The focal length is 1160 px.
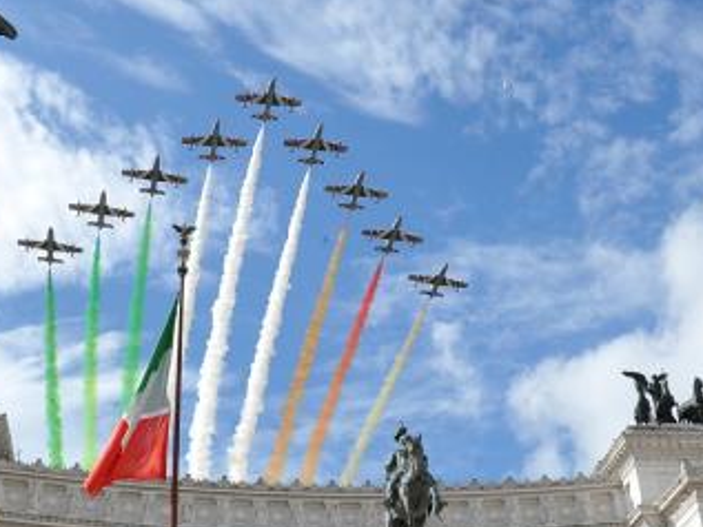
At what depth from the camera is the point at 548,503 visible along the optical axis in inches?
2929

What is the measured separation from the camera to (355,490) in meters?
74.4

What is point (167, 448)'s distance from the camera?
3554 centimetres

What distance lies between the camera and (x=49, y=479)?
68.7 meters

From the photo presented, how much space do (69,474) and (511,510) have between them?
27.9m

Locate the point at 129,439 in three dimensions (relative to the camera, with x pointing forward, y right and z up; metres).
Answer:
(32.66, -6.31, -5.02)

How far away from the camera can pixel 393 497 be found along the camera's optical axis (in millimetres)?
38084

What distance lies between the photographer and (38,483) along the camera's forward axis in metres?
68.5

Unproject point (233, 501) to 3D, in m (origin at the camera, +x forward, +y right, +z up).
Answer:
(71.87, -7.36, -14.92)

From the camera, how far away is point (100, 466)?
106 feet

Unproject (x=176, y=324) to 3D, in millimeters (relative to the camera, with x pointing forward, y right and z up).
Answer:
(35666, -5436, -1900)

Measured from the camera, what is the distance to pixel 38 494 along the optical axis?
6811cm

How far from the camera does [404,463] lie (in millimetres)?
38391
